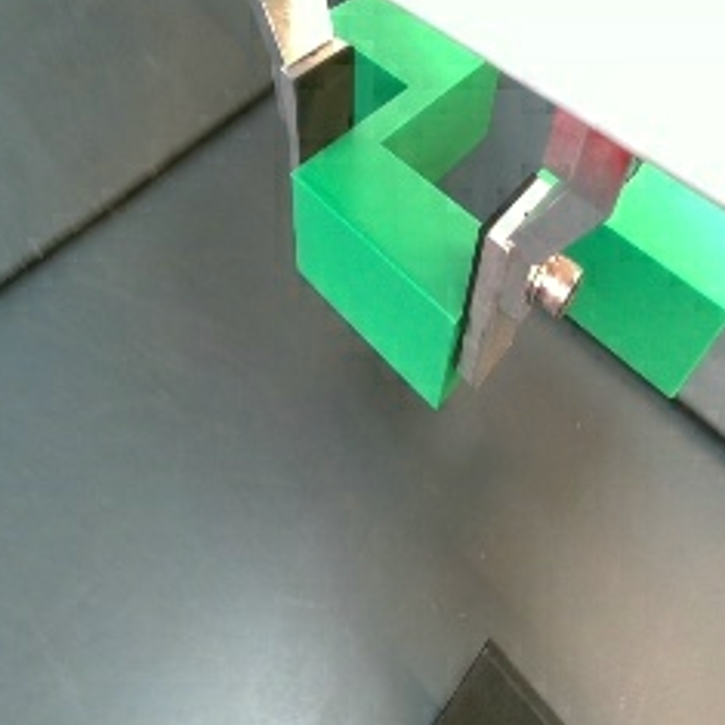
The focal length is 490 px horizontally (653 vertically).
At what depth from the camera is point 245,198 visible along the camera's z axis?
0.30 metres

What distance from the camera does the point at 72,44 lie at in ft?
0.89

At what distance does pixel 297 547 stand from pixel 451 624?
0.230 feet

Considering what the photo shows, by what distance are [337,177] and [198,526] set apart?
0.13m

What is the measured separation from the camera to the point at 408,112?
17.5 cm

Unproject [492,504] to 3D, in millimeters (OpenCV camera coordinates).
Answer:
(60, 49, 223)

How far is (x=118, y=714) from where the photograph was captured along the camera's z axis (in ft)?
0.60

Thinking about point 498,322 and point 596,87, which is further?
point 498,322

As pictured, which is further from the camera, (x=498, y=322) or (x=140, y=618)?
(x=140, y=618)

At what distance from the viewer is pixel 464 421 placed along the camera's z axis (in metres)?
0.24

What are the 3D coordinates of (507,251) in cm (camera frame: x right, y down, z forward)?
(3.3, -1.9, 11.0)

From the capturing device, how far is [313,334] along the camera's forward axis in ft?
0.86

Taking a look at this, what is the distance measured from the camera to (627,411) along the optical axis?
0.25 metres

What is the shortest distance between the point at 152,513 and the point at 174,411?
0.130 feet

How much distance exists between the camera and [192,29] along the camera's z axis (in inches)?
12.14

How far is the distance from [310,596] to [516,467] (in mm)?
107

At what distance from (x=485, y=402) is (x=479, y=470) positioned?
0.03 m

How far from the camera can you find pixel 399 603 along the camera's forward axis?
0.20 meters

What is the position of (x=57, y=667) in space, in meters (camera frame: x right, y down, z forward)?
(-0.120, 0.090, 0.189)

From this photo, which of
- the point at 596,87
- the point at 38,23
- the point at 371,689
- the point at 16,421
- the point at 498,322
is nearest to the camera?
the point at 596,87

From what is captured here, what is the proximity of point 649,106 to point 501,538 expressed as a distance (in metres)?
0.18

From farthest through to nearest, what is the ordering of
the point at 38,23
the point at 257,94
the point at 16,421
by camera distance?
1. the point at 257,94
2. the point at 38,23
3. the point at 16,421

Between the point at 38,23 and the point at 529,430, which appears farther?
the point at 38,23
